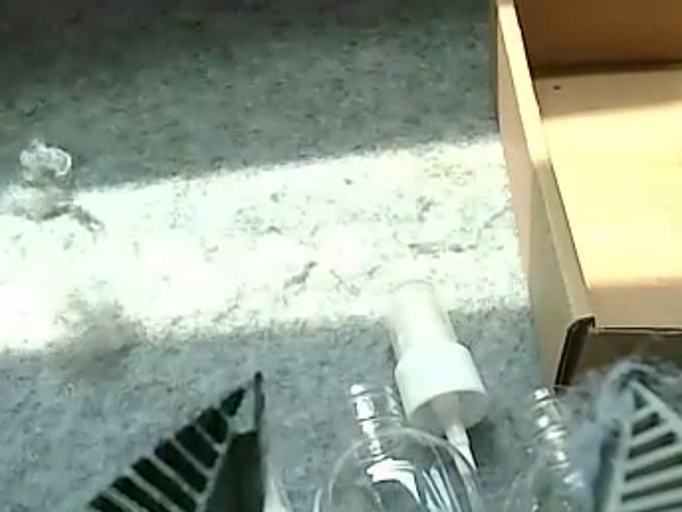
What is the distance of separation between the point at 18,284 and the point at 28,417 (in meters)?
0.05

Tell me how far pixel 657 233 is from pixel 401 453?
0.369 feet

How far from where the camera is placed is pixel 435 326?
251 mm

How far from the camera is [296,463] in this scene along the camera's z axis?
0.794 ft

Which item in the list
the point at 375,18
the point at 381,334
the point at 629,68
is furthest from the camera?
the point at 375,18

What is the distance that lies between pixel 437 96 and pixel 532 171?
0.09m

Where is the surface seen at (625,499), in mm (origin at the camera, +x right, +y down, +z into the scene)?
(31, 27, 101)

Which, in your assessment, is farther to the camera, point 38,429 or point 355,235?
point 355,235

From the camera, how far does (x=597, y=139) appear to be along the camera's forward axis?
31.6 centimetres

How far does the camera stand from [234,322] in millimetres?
274

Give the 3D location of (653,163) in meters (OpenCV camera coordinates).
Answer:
(0.104, -0.031, 0.307)

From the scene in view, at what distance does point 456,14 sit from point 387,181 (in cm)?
9.8

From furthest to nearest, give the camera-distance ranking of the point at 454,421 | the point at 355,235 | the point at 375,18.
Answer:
the point at 375,18, the point at 355,235, the point at 454,421

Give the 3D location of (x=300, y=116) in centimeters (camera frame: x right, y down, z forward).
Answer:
(-1.5, -5.2, 33.5)

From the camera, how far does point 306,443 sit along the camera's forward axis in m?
0.25

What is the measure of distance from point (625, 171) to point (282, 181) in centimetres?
11.5

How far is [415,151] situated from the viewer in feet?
1.05

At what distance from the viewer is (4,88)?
35.5 cm

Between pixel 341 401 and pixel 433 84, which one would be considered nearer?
pixel 341 401

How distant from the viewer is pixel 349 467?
9.45 inches

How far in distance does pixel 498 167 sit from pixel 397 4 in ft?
0.34

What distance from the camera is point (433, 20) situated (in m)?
0.37
